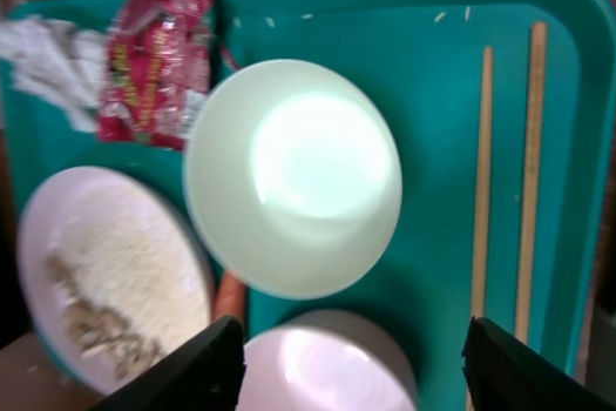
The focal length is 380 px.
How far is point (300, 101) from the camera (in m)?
0.21
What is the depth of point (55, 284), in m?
0.32
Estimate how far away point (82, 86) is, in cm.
24.3
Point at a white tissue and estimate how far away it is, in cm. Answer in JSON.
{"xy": [55, 53], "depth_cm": 23.5}
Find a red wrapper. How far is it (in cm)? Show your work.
Position in the image: (157, 83)
Edge pixels: (107, 58), (209, 70)
Apparent size = sqrt((209 - 107)^2 + (70 - 58)^2) = 103 px
Physical size ≈ 6.0 cm
Distance = focal length * physical size / apparent size = 380 * 6.0 / 103 = 22.1 cm
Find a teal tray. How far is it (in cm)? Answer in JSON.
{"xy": [371, 34], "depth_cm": 21.1}
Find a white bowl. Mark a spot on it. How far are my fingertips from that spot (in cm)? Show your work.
Where the fingertips would meet: pixel (352, 337), depth ≈ 9.5 cm
White bowl: pixel (292, 168), depth ≈ 23.1 cm
Forward = object depth - fingertip depth = 23.1 - 9.5 = 13.6 cm
Right of the fingertips ≈ -3.6 cm
Down from the fingertips ≈ -5.3 cm
Distance = sqrt(forward^2 + right^2 + down^2) = sqrt(13.6^2 + (-3.6)^2 + (-5.3)^2) = 15.0 cm
